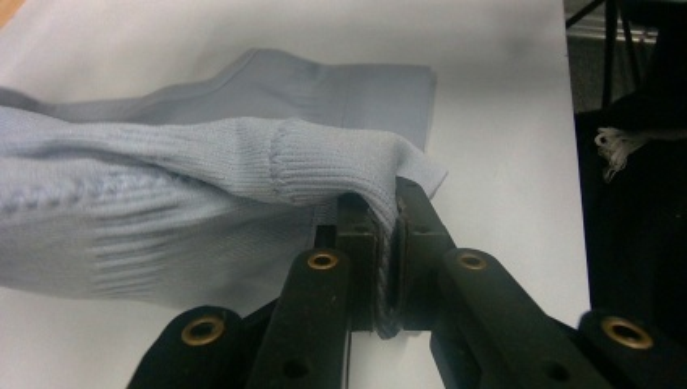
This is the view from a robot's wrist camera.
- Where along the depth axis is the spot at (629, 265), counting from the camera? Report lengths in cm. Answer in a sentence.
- The z-distance from the camera to the spot at (629, 265) is 20.7 cm.
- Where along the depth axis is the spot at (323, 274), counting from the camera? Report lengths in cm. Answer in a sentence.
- The z-distance from the camera to the spot at (323, 274) is 7.0 cm.
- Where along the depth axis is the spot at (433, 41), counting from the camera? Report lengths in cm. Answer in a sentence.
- The z-distance from the camera to the spot at (433, 41) is 27.4 cm.
